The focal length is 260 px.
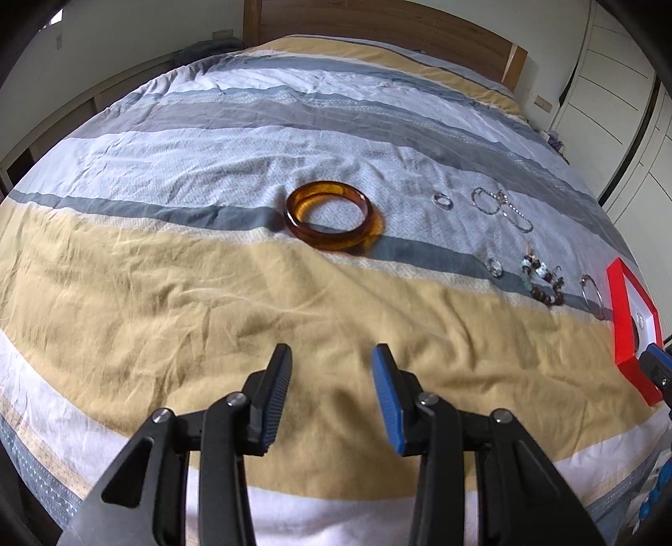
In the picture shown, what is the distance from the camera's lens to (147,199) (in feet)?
0.66

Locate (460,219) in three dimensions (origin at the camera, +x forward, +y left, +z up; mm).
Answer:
(240, -134, 66)

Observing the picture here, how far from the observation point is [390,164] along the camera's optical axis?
280mm

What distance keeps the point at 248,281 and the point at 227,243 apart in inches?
1.60

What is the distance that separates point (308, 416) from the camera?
0.405 ft

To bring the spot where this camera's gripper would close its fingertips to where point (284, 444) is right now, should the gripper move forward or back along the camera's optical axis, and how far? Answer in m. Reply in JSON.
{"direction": "back", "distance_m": 0.018}

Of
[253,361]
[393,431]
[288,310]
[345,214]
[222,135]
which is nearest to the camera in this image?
[393,431]

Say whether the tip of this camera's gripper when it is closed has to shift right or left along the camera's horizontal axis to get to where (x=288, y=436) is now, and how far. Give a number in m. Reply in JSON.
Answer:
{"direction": "left", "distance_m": 0.023}

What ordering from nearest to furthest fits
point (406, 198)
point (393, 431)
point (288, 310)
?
point (393, 431) → point (288, 310) → point (406, 198)

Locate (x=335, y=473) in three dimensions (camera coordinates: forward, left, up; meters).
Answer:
(0.107, -0.002, -0.099)

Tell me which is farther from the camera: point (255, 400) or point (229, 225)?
point (229, 225)

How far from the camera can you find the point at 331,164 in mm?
252

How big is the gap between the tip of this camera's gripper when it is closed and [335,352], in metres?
0.02

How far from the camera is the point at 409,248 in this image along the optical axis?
0.662 feet

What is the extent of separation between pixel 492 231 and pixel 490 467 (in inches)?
10.29

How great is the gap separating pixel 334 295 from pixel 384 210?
0.339ft

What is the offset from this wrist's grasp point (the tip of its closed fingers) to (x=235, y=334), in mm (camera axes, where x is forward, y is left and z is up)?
(12, 57, 4)

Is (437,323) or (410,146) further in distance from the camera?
(410,146)

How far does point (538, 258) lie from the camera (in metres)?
0.23

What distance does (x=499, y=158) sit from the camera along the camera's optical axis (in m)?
0.38

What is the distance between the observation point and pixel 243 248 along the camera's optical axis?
7.20 inches

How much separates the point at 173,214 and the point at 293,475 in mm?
221

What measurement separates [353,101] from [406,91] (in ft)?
1.01

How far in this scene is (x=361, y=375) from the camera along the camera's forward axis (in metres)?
0.14

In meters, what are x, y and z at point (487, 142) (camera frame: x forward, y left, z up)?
(0.423, -0.334, 0.302)

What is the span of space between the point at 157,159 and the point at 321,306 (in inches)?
11.27

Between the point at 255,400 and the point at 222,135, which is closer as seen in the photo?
the point at 255,400
